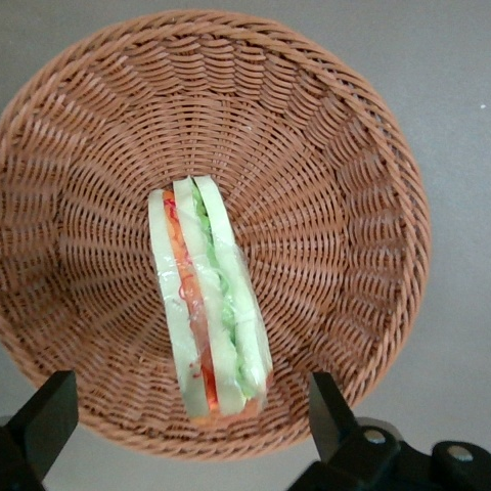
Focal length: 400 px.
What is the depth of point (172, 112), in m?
0.273
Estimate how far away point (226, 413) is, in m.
0.194
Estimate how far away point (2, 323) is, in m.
0.267
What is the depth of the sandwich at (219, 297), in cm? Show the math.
True span ≈ 5.2 cm
Opposite edges: (164, 308), (253, 291)
Span in the image = sqrt((253 - 164)^2 + (308 - 291)^2) = 91 px
Distance = focal length * true span / span in the image = 400 * 5.2 / 91 = 22.9 cm
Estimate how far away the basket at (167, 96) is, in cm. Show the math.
True span ≈ 28.7 cm
Opposite edges: (22, 89), (380, 377)
Span in the image = sqrt((380 - 22)^2 + (377 - 89)^2) = 459 px
Distance = focal length * true span / span in the image = 400 * 28.7 / 459 = 25.0 cm
